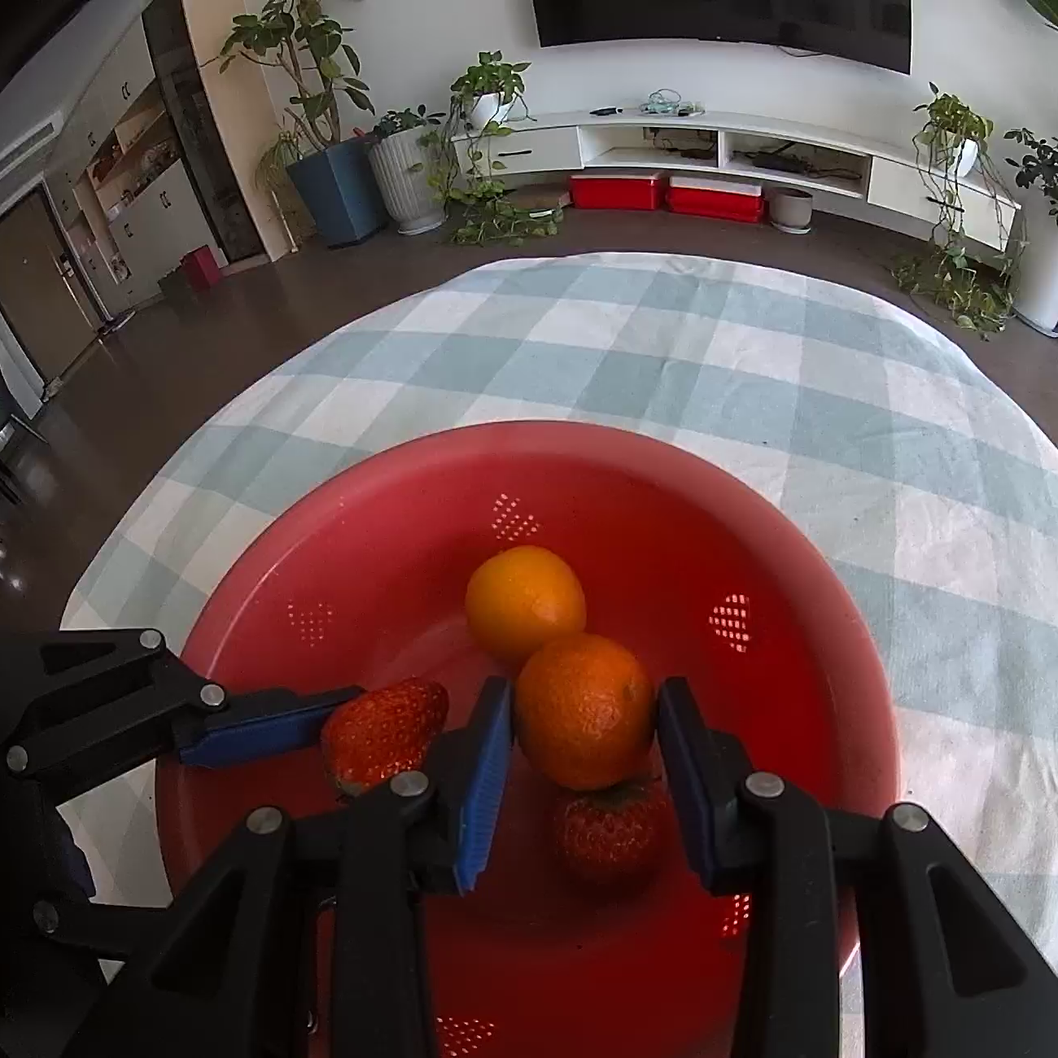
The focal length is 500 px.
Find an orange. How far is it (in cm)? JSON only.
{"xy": [584, 699], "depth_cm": 11.1}
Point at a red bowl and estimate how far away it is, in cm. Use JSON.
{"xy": [693, 570], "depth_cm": 14.2}
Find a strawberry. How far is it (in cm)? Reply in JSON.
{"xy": [377, 736], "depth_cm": 11.0}
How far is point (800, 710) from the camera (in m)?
0.109
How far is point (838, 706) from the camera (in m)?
0.098
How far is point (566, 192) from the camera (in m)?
1.607
